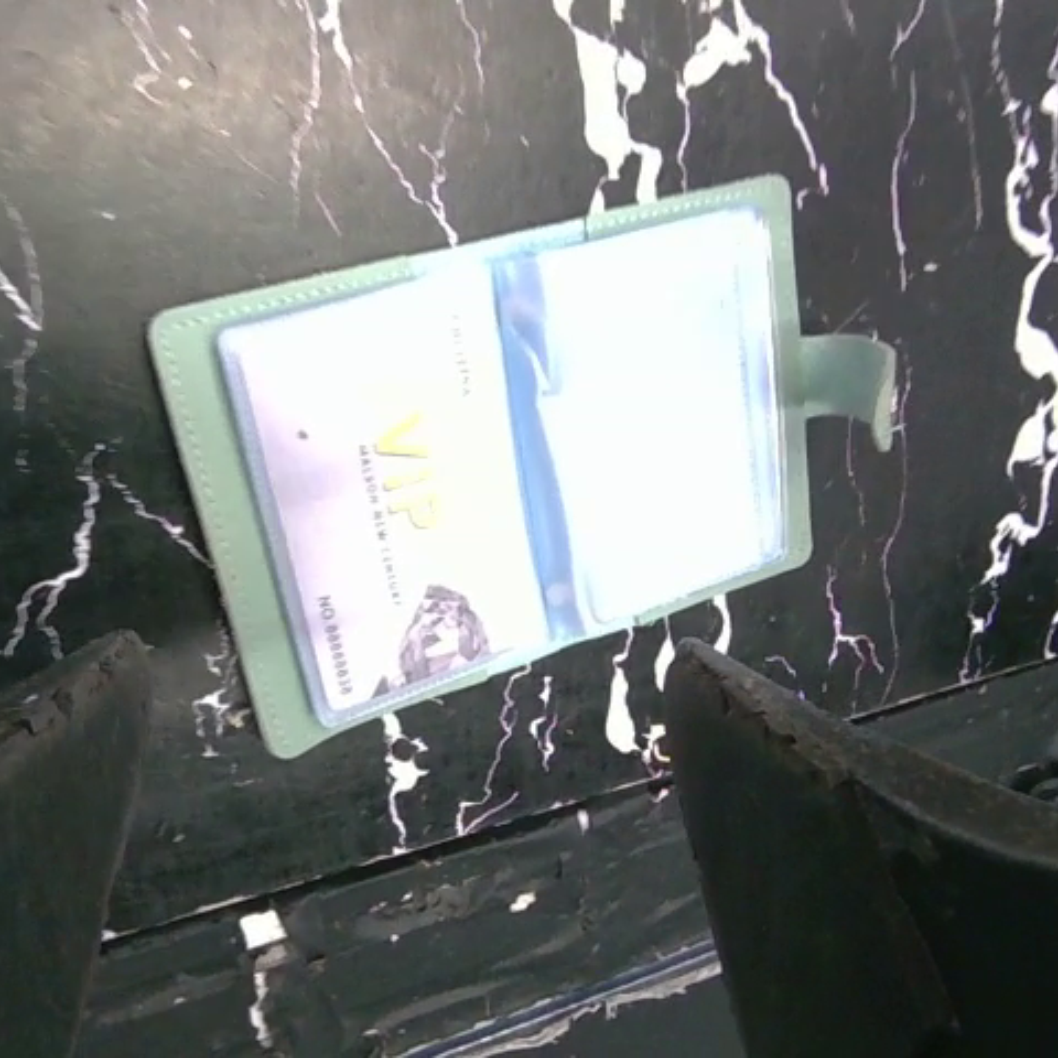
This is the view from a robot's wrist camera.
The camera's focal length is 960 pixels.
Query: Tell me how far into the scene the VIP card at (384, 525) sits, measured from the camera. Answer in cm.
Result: 21.6
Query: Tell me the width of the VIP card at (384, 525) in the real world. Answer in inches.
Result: 2.3
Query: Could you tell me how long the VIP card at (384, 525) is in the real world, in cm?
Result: 9.0
